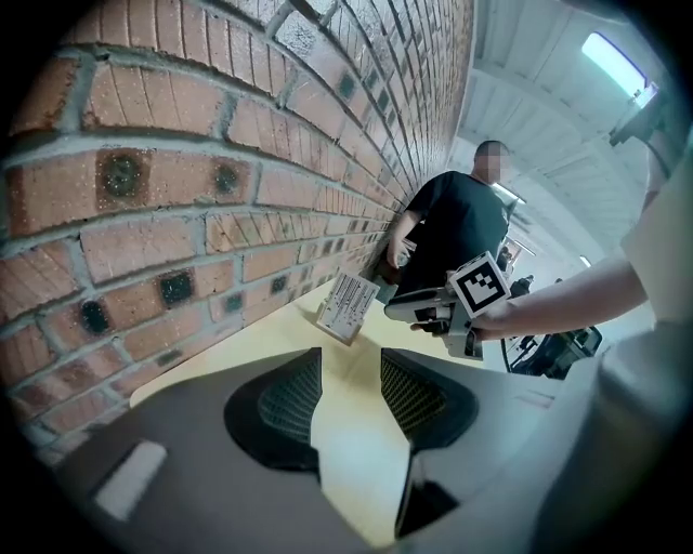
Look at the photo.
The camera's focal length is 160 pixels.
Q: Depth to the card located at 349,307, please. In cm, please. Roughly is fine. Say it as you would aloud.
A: thirty-four centimetres
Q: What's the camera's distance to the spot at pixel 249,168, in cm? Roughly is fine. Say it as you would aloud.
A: fifteen centimetres
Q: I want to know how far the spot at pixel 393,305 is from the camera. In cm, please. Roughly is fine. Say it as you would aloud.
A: twenty-eight centimetres
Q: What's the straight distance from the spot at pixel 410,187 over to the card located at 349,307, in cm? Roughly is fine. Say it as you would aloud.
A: ninety-two centimetres
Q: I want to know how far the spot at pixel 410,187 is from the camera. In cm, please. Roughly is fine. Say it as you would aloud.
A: ninety-one centimetres
